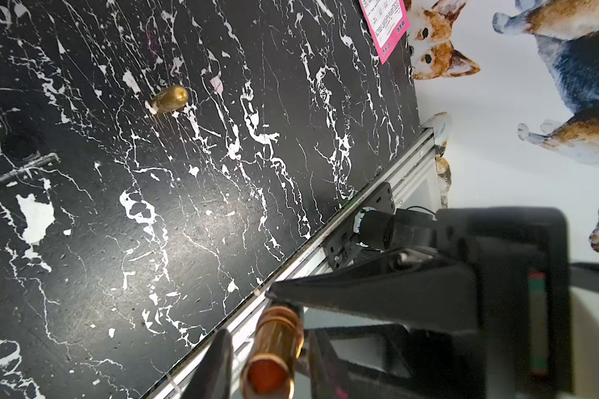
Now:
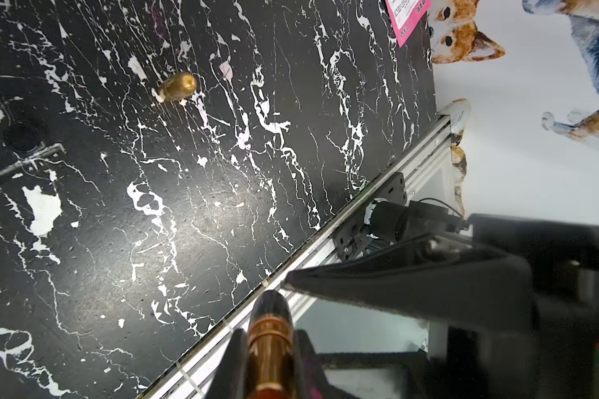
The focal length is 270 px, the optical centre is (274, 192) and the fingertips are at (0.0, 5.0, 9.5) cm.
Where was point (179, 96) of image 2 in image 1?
[171, 108]
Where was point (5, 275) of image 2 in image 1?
out of view
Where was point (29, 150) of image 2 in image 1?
[24, 158]
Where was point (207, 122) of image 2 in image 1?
[198, 133]
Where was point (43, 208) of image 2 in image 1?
[36, 216]
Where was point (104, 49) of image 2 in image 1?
[100, 64]
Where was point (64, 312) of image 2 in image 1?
[54, 322]
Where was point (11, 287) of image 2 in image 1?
[1, 295]
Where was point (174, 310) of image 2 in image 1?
[165, 320]
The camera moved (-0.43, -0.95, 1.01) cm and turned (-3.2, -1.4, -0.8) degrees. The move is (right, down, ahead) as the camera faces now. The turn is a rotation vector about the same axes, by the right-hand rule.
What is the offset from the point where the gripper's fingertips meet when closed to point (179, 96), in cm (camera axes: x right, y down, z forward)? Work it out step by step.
Match in image 1: (171, 108)
Lens distortion: small
Without the rotation = (171, 108) rotated by (3.2, 1.4, 0.8) degrees = (178, 91)
Disparity in y = 91 − 96 = -5 px, too small to triangulate
Depth by eye ≈ 22.8 cm
Right of the camera ≈ -8.0 cm
Down from the camera ≈ -7.6 cm
Offset = (right, down, depth) − fingertips = (-8.0, -7.6, 22.8) − (0.0, 5.0, 9.5) = (-8.0, -12.6, 13.3) cm
Between the fingers? no
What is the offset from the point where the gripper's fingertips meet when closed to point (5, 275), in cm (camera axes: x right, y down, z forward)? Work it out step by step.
Match in image 1: out of view, so can't triangulate
Depth by eye ≈ 22.6 cm
Right of the camera ≈ -22.6 cm
Down from the camera ≈ 6.5 cm
Offset = (right, down, depth) − fingertips = (-22.6, 6.5, 22.6) − (0.0, 5.0, 9.5) = (-22.6, 1.5, 13.1) cm
Between the fingers? no
